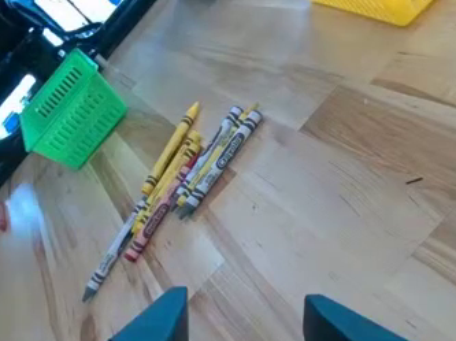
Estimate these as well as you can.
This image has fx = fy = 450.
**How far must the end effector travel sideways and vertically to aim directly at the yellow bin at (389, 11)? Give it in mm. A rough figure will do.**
Right by 90 mm and up by 86 mm.

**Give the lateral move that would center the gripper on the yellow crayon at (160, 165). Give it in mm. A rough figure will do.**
Left by 55 mm.

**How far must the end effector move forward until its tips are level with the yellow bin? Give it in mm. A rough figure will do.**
About 190 mm.

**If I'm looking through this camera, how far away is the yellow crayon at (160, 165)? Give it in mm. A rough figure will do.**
About 360 mm.

